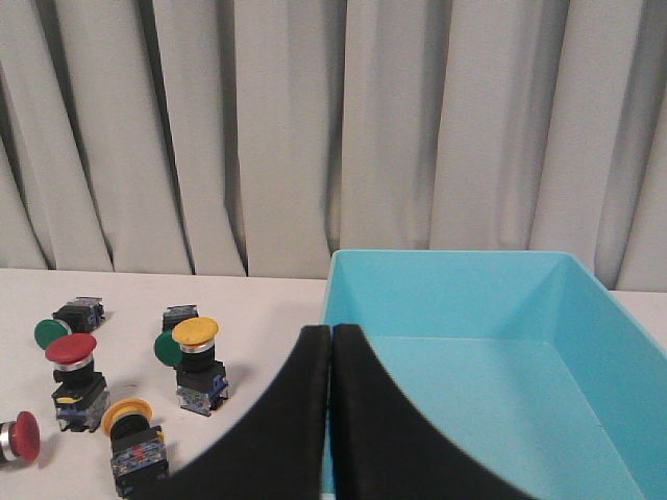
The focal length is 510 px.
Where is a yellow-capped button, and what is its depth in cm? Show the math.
Position in the image: (195, 330)
Edges: (172, 331), (217, 331)
Span in pixels = 217 − 172 = 45 px
True span ≈ 3.7 cm
Depth = focal length × true span ÷ span in pixels = 510 × 3.7 ÷ 45 = 41.9 cm
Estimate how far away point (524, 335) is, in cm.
54.1
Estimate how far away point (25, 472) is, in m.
0.40
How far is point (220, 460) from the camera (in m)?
0.06
